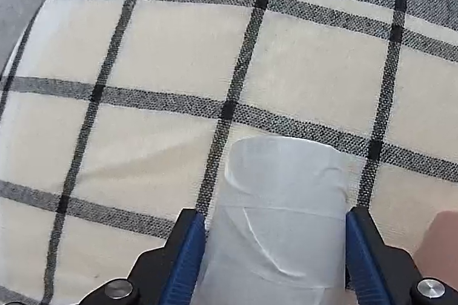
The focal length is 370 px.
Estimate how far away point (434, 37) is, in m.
0.153
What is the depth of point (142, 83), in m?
0.154
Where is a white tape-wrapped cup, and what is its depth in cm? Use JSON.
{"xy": [269, 295], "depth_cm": 9.5}
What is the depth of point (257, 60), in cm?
15.4
